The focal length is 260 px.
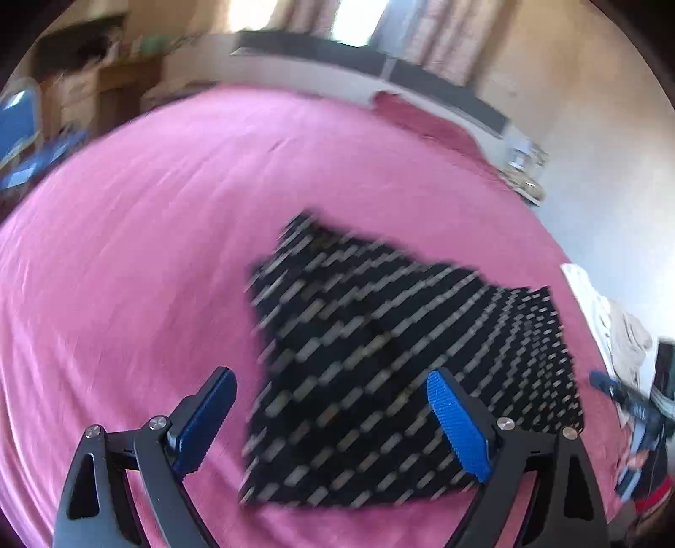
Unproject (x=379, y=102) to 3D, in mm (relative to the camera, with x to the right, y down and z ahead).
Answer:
(259, -1069, 1177)

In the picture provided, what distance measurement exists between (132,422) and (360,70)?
189.8cm

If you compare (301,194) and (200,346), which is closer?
(200,346)

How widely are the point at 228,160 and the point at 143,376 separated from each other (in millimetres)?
336

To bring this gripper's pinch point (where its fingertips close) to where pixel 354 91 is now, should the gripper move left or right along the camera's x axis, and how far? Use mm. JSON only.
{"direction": "right", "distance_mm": 134}

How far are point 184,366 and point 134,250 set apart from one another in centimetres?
13.4

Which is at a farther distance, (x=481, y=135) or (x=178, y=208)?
(x=481, y=135)

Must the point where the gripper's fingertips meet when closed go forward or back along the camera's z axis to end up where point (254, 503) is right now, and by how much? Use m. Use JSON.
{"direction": "back", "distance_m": 0.026}

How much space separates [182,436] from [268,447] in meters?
0.082

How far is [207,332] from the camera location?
170mm

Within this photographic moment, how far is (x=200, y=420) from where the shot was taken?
71 mm

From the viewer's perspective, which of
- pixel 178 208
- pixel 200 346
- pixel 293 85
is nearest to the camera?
pixel 200 346

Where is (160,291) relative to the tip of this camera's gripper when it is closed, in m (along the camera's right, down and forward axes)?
(-0.140, -0.034, 0.047)

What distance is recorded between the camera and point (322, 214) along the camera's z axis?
0.306 meters

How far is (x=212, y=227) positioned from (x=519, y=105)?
2.191 metres

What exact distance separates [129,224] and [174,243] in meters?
0.073

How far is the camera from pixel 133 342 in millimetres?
144

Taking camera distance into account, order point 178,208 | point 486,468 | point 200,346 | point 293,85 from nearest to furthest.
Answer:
point 486,468 < point 200,346 < point 178,208 < point 293,85

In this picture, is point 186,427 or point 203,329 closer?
point 186,427

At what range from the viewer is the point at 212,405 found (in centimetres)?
8.2

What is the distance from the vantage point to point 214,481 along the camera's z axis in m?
0.111

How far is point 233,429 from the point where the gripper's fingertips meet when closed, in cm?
7.9

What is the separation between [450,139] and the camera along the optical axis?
3.984 ft

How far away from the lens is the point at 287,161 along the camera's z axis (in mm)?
382

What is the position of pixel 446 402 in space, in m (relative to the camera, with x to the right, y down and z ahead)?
(0.045, 0.045, 0.091)

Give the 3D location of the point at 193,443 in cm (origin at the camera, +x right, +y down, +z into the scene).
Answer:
(-4.4, 4.8, 6.3)

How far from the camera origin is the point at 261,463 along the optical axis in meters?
0.120
